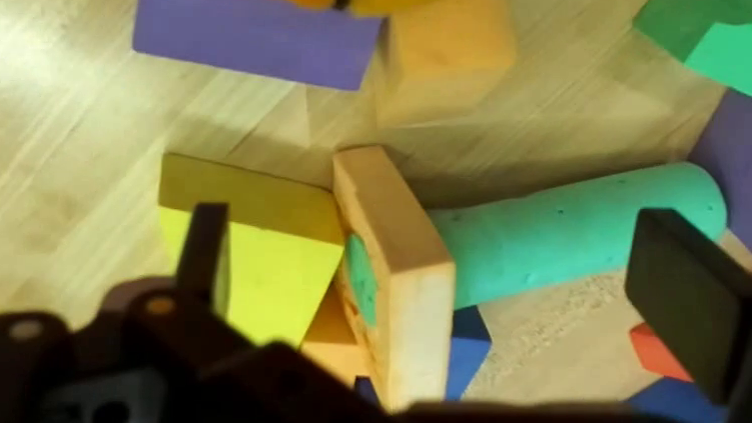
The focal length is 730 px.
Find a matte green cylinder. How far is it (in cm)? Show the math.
Location: (542, 239)
Edge pixels: (572, 185), (593, 273)
Span in the image = √((593 - 572)² + (273 - 185)²) = 90 px
Physical span ≈ 3.6 cm
Depth = focal length · physical span / span in the image = 730 · 3.6 / 90 = 29.2 cm
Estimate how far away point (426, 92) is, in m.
0.250
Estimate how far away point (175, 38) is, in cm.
22.9
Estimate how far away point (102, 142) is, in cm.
29.0
